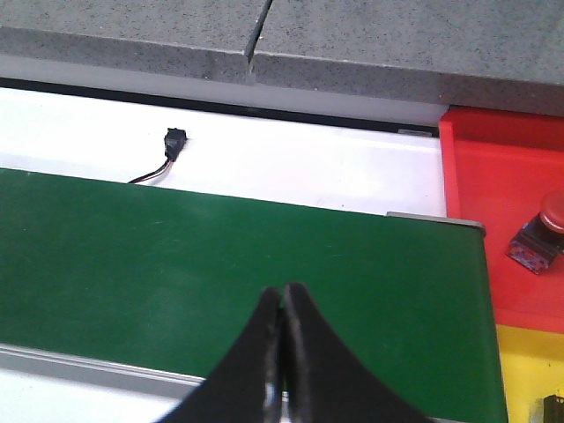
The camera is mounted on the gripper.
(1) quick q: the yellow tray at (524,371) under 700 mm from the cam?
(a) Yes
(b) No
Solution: a
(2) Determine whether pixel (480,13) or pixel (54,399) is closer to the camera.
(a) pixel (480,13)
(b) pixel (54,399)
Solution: b
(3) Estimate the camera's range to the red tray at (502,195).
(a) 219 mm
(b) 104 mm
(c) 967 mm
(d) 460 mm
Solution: d
